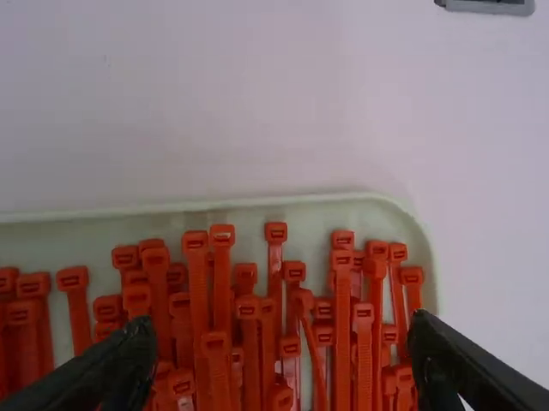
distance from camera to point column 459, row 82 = 17.8 cm
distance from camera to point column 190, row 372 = 12.2 cm
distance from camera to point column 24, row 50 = 13.0 cm
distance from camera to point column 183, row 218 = 13.4 cm
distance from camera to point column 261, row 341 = 13.4 cm
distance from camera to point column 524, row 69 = 18.9 cm
